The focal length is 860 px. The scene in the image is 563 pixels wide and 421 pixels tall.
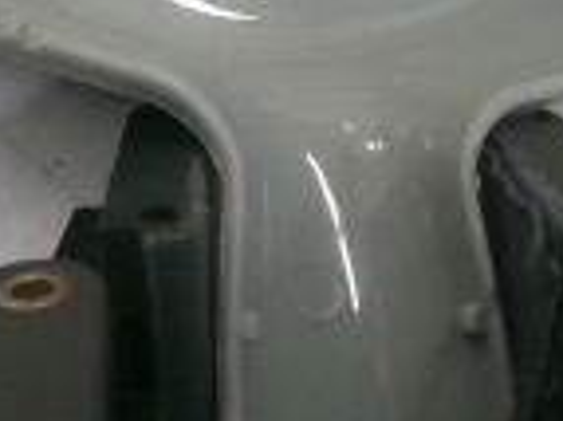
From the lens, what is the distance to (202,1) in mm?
113

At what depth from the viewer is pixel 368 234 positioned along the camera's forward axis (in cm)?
8.9

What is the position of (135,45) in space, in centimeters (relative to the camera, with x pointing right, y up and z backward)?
(-1.7, 1.9, -10.0)

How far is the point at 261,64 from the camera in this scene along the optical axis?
107mm

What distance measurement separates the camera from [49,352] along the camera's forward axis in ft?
0.220

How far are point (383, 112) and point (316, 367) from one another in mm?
32

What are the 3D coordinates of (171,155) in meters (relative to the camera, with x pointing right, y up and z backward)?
(-0.011, 0.006, -0.088)

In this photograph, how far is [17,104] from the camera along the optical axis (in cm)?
11.2

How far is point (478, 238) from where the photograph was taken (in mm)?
89

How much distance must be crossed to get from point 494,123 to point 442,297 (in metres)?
0.022

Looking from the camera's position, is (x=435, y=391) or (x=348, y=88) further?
(x=348, y=88)

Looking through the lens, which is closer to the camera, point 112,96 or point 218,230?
point 218,230

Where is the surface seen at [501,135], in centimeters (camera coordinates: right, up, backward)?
(2.4, 0.8, -9.4)

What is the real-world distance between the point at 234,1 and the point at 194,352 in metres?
0.054

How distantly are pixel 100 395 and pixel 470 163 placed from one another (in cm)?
4.8

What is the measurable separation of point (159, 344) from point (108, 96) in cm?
4.2

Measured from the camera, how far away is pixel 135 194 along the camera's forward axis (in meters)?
0.081

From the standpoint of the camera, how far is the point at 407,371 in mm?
83

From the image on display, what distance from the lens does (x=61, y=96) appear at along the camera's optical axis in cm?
11.1

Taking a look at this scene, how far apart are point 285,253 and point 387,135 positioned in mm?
19

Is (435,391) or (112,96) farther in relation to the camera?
(112,96)
